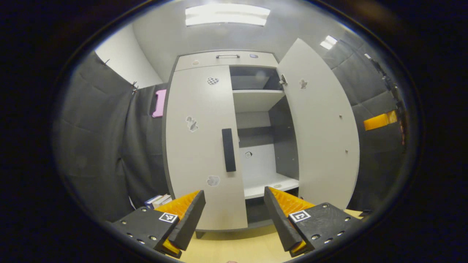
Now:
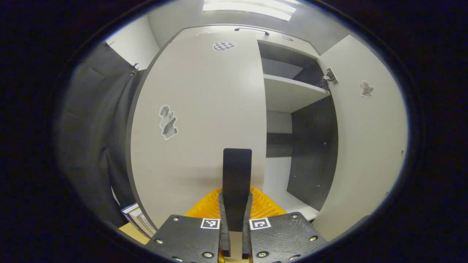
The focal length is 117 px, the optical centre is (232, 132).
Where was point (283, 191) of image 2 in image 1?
[273, 172]
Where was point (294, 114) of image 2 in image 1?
[269, 111]
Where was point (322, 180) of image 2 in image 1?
[294, 153]
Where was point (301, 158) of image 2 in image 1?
[279, 144]
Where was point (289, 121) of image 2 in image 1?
[267, 117]
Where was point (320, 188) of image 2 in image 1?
[295, 160]
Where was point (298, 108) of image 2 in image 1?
[270, 107]
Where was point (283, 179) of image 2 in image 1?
[270, 162]
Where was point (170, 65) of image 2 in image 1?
[182, 92]
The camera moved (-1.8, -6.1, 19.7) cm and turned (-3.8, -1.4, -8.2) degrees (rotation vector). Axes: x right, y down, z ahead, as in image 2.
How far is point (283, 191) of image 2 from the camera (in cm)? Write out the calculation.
Same point in image 1: (273, 172)
Lens distortion: too large to triangulate
Depth ~ 47.5 cm
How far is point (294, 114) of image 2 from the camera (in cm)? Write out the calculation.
Same point in image 1: (269, 111)
Lens distortion: too large to triangulate
Depth ~ 47.9 cm
